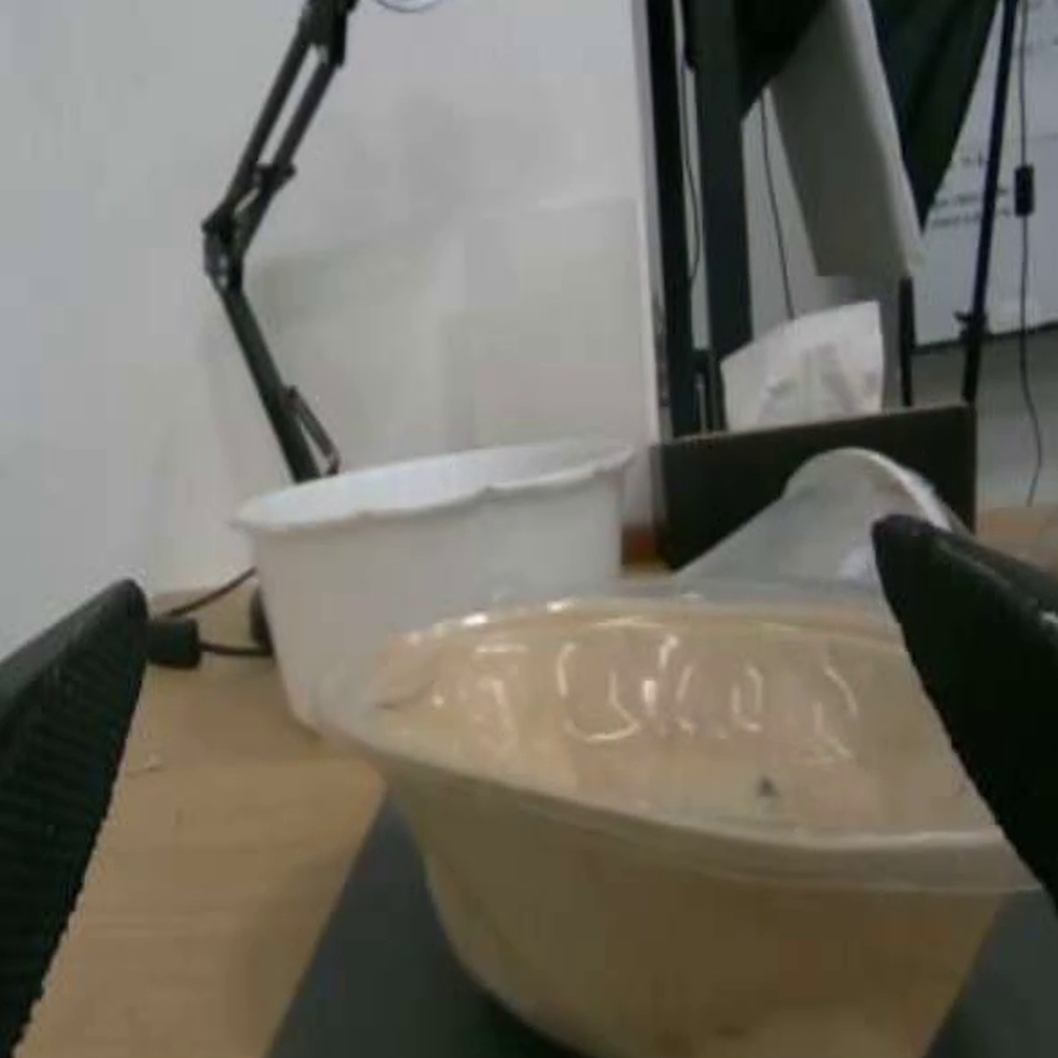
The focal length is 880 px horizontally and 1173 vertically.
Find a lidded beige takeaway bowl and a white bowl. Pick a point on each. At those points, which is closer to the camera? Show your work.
Lidded beige takeaway bowl: pixel (685, 854), depth ≈ 16.2 cm
White bowl: pixel (441, 555), depth ≈ 39.7 cm
Depths: 16.2 < 39.7
Answer: lidded beige takeaway bowl
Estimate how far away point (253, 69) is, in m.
0.801
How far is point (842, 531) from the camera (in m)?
0.349
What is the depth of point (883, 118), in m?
1.139
